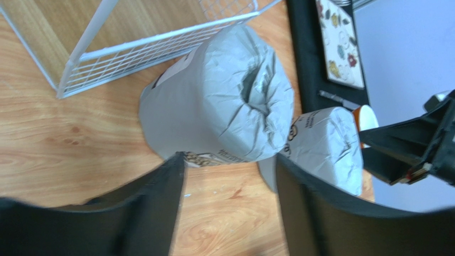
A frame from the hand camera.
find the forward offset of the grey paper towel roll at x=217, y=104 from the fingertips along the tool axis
1.3in
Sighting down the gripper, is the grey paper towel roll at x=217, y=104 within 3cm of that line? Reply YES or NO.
YES
